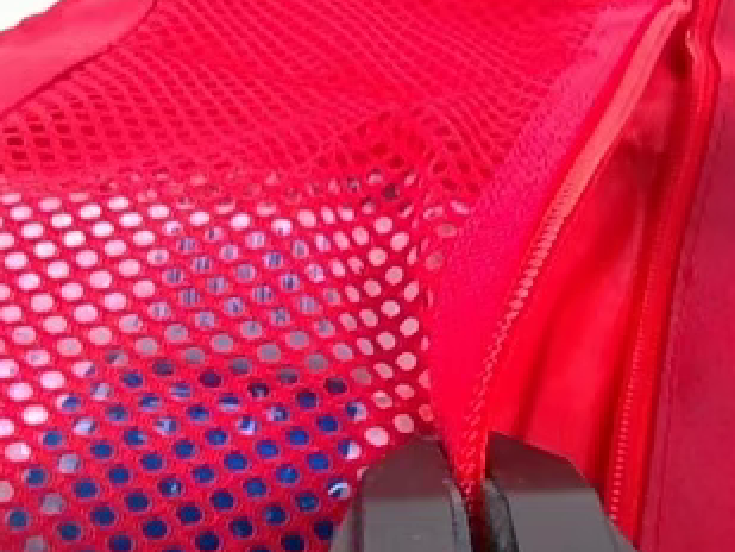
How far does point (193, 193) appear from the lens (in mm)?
130

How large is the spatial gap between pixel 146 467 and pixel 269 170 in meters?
0.049

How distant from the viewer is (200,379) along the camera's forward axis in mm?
109

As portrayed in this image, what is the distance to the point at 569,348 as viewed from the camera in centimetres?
12.2

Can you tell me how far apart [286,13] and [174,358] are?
0.256 feet

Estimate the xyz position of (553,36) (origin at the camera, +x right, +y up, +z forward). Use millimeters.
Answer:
(32, 41, 166)

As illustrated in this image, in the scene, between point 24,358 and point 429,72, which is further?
point 429,72

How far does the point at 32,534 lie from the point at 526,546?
0.054 m

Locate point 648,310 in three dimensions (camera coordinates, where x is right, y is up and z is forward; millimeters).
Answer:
(39, -5, 129)

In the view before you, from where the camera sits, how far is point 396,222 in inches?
5.00

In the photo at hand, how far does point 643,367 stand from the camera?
0.403 ft

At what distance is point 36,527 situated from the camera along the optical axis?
0.095 m

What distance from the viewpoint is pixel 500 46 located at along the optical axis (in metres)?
0.163

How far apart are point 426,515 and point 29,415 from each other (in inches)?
2.07

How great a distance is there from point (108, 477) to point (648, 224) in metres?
0.085

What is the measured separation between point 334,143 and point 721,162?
0.064 meters

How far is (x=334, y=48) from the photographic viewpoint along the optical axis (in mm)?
160

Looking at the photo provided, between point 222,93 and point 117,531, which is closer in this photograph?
point 117,531

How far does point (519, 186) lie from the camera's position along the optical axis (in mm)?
127

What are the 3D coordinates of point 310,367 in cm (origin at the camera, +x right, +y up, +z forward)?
(-0.7, -1.1, 11.2)
